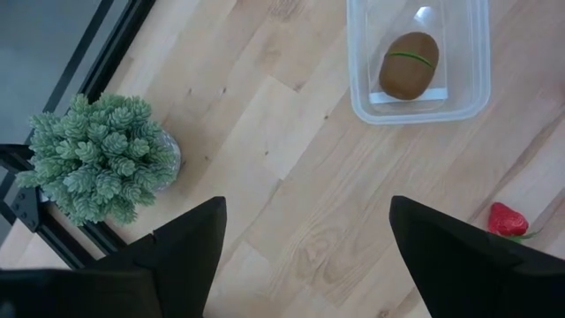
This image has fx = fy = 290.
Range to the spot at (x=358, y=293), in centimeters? 32.6 cm
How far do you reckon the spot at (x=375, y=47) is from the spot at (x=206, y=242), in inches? 12.4 in
